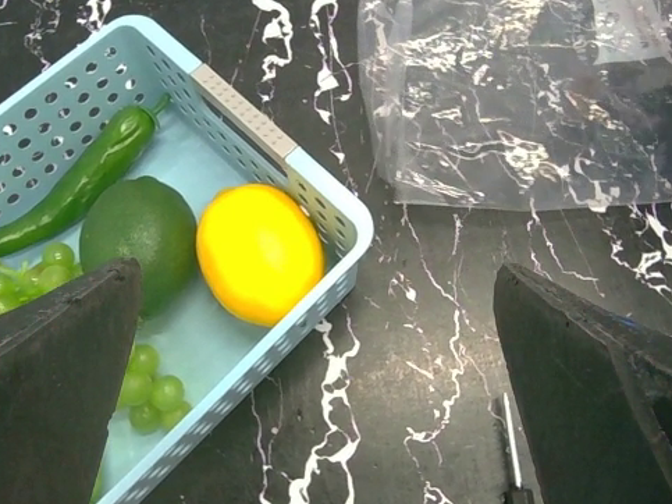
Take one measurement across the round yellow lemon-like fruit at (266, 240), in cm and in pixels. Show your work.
True size ≈ 6.4 cm
Endpoints: (214, 292), (299, 208)
Apparent size = √((299 − 214)² + (292 − 208)²) = 120 px
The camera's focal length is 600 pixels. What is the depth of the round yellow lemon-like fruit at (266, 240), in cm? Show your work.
Distance = focal length × true size ÷ apparent size = 600 × 6.4 ÷ 120 = 32.0 cm
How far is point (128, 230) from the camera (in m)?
0.328
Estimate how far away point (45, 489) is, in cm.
9.9
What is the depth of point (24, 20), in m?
0.475
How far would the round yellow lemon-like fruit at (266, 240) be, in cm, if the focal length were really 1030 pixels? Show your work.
Distance = focal length × true size ÷ apparent size = 1030 × 6.4 ÷ 120 = 54.9 cm
